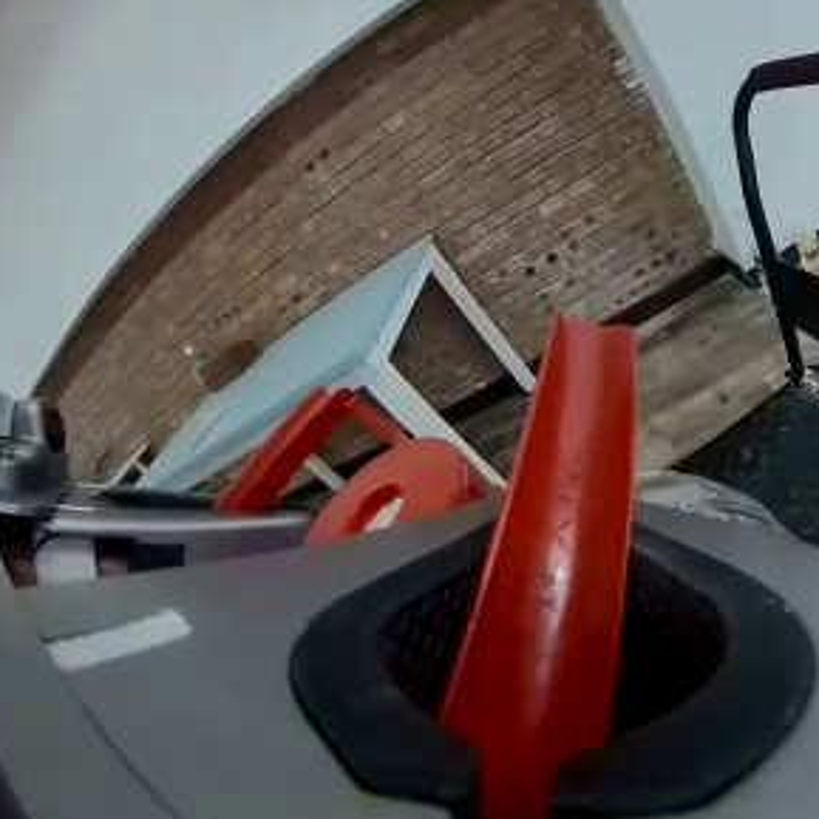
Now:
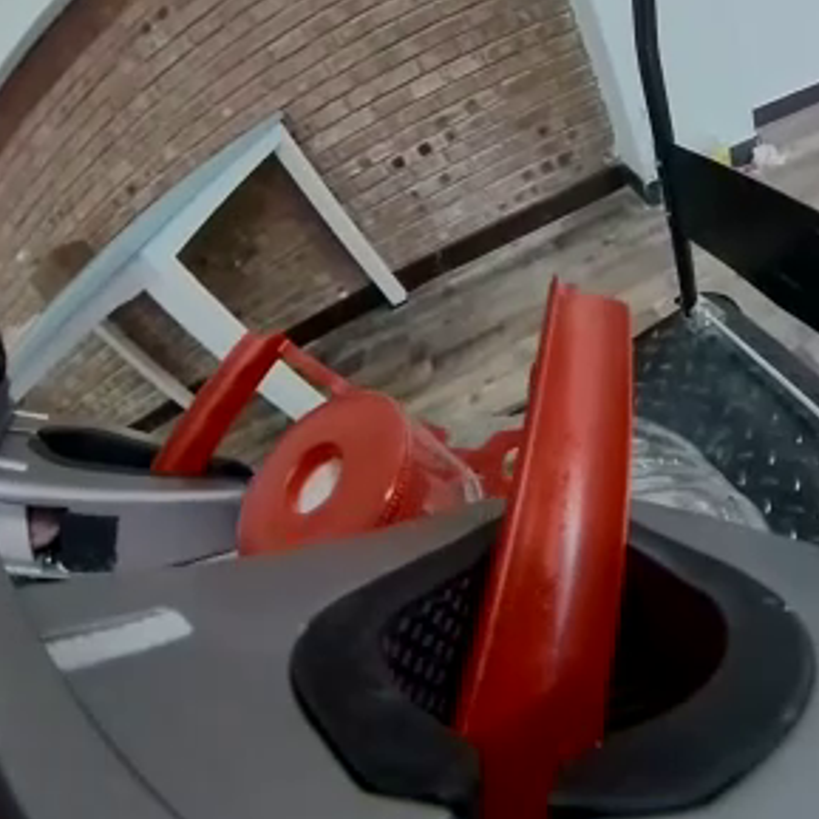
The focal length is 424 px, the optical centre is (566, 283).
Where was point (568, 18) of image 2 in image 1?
[663, 137]
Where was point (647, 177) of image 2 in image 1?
[746, 265]
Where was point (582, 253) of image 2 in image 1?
[695, 337]
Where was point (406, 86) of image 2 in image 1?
[535, 207]
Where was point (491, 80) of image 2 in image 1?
[604, 197]
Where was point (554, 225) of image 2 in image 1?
[665, 314]
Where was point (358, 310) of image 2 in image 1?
[496, 397]
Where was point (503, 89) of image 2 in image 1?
[614, 203]
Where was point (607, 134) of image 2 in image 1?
[706, 231]
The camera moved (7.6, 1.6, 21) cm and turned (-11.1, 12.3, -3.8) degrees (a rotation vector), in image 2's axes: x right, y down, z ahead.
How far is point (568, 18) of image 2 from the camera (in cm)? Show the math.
In image 1: (663, 137)
Lens distortion: too large to triangulate
Depth by eye: about 114.5 cm
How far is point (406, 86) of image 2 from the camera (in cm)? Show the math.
In image 1: (535, 207)
Lens distortion: too large to triangulate
Depth by eye: about 113.3 cm
